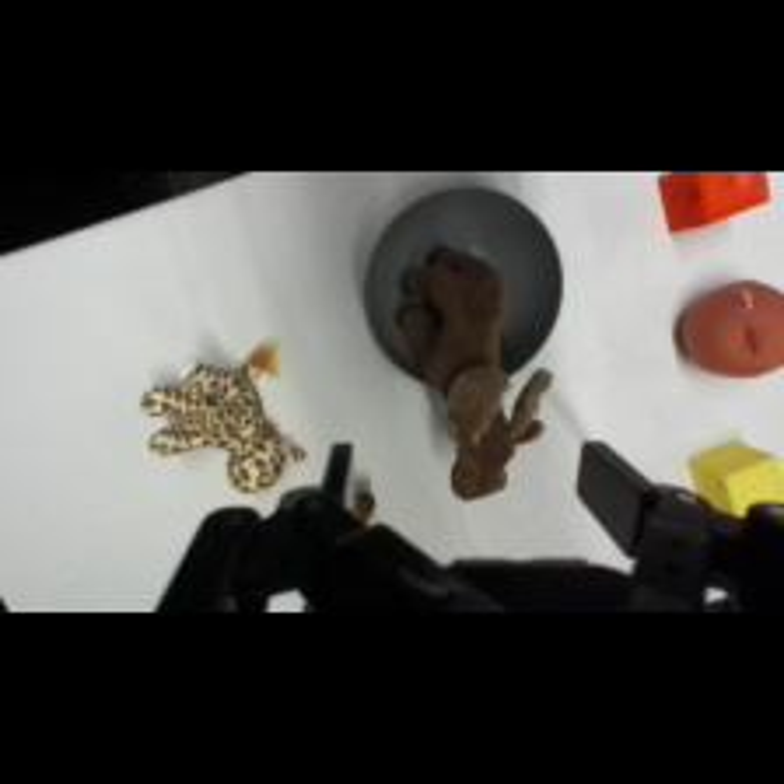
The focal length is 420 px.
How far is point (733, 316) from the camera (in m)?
0.389
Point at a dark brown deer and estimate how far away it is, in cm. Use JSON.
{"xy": [467, 351], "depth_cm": 36.0}
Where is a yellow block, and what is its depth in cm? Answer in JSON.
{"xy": [736, 477], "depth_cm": 43.4}
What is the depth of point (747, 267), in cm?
44.4
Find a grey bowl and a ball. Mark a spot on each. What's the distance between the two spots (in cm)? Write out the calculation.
Grey bowl: pixel (526, 246), depth ≈ 40.1 cm
Ball: pixel (736, 327), depth ≈ 39.0 cm
Difference across the image ≈ 20.5 cm
Depth difference = 40.1 − 39.0 = 1.1 cm
Total distance = √(difference across the image² + depth difference²) = √(20.5² + 1.1²) = 20.5 cm
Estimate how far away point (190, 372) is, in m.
0.372
